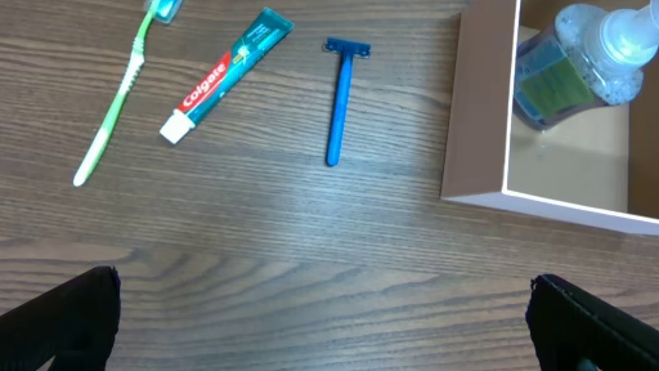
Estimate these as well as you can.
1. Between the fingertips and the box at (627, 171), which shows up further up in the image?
In the image, the box at (627, 171) appears further up.
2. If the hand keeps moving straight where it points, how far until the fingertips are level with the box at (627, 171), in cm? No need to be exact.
About 27 centimetres along the axis.
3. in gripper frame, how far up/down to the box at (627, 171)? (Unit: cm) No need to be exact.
You'd move 13 centimetres down.
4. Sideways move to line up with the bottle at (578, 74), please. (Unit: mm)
It's 181 millimetres to the right.
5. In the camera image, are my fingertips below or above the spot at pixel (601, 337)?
The fingertips appear above the spot at pixel (601, 337) in the camera image.
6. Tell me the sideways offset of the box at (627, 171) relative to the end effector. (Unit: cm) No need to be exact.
It's 29 centimetres to the right.
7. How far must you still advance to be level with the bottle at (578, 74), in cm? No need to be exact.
22 centimetres.
